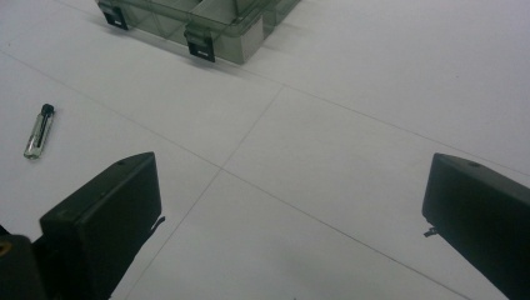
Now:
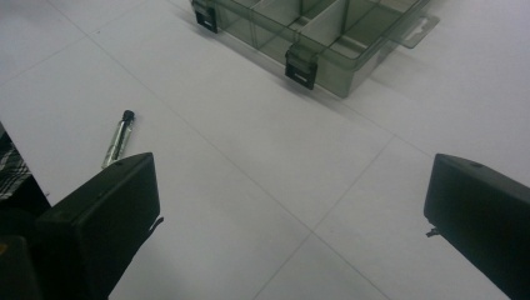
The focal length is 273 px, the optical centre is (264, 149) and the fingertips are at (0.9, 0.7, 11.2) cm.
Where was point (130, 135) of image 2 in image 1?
[51, 126]
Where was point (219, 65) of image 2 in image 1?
[132, 56]
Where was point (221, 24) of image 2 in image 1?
[131, 21]
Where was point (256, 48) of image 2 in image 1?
[165, 37]
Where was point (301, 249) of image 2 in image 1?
[214, 183]
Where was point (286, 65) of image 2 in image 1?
[188, 45]
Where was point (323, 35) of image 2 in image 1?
[217, 16]
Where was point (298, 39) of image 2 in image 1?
[191, 19]
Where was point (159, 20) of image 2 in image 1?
[71, 27]
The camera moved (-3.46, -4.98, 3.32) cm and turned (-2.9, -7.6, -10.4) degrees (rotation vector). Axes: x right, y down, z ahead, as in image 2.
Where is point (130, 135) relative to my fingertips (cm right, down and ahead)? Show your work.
Same point in image 1: (51, 126)
Lens distortion: small
With the camera's turn undone = (51, 126) rotated by (2.9, 7.6, 10.4) degrees = (110, 83)
Shift in y = 83 - 135 = -52 px
Pixels from centre = 83 - 149 = -66 px
Depth = (focal length × move down - pixels from centre × move ahead) / shift = (273 × (-4.98) - (-66) × 3.32) / (-52) = (-1359.54 - (-219.12)) / (-52) = -1140.42 / (-52) = 21.9 cm
Right of the camera ≈ -10.9 cm
Down from the camera ≈ -1.1 cm
Offset = (right, down, depth) - fingertips = (-10.9, -1.1, 21.9) - (0.9, 0.7, 11.2) = (-11.8, -1.8, 10.7) cm
Between the fingers? no
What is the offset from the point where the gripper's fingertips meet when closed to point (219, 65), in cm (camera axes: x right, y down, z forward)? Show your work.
Same point in image 1: (132, 56)
Lens distortion: small
With the camera's turn undone = (132, 56) rotated by (2.9, 7.6, 10.4) degrees = (191, 27)
Shift in y = 27 - 65 = -38 px
Pixels from centre = 27 - 149 = -122 px
Depth = (focal length × move down - pixels from centre × move ahead) / shift = (273 × (-4.98) - (-122) × 3.32) / (-38) = (-1359.54 - (-405.04)) / (-38) = -954.5 / (-38) = 25.1 cm
Right of the camera = (x - centre x) × depth / focal length = (219 - 264) × 25.1 / 273 = -4.1 cm
Down from the camera = (y - centre y) × depth / focal length = (65 - 149) × 25.1 / 273 = -7.7 cm
Offset = (right, down, depth) - fingertips = (-4.1, -7.7, 25.1) - (0.9, 0.7, 11.2) = (-5.0, -8.4, 13.9) cm
Between the fingers? no
